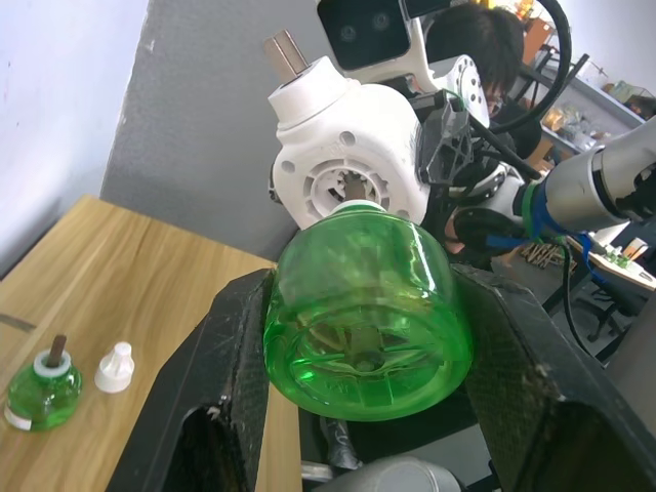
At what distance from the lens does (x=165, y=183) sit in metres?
0.72

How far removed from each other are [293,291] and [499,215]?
0.30 meters

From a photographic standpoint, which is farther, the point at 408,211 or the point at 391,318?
the point at 408,211

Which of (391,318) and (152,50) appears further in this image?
(152,50)

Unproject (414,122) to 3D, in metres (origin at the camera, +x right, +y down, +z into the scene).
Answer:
(0.035, -0.048, 0.158)

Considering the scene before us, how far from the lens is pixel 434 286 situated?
0.257 ft

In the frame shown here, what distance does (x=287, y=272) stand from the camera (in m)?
0.09

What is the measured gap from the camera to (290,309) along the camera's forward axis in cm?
8.0

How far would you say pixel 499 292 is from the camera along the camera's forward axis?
7.5cm

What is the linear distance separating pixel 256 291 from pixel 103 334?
334mm

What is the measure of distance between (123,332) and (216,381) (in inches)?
13.91

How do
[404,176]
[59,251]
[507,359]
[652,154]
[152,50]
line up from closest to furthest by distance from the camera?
[507,359], [404,176], [652,154], [59,251], [152,50]

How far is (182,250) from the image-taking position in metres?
0.50

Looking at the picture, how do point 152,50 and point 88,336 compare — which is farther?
point 152,50

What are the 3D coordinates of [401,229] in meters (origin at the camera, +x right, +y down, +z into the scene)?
(0.017, -0.004, 0.091)

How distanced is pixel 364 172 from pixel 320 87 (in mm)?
39

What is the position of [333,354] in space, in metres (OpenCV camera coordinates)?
(0.002, 0.022, 0.083)

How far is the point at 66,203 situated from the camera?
52.4 cm

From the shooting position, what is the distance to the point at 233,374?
0.06 metres

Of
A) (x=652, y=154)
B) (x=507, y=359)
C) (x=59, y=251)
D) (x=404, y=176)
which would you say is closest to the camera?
(x=507, y=359)

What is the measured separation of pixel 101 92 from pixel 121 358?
0.37 meters

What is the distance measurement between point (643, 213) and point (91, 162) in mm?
639

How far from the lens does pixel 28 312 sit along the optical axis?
1.116 ft
